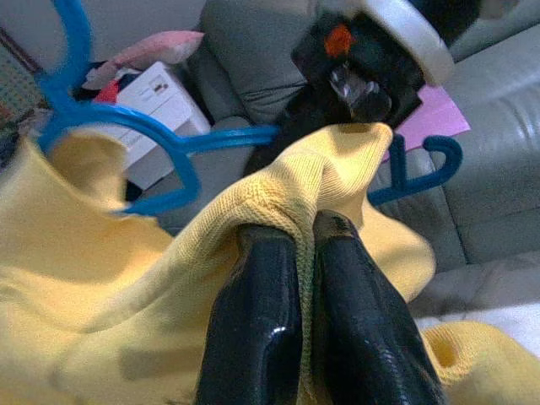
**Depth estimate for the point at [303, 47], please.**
~162 mm

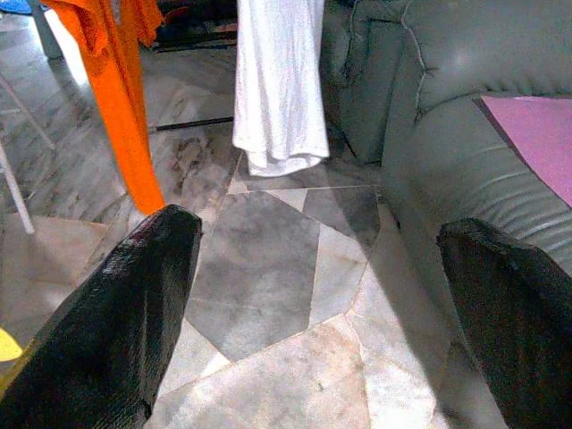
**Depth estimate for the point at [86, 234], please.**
~961 mm

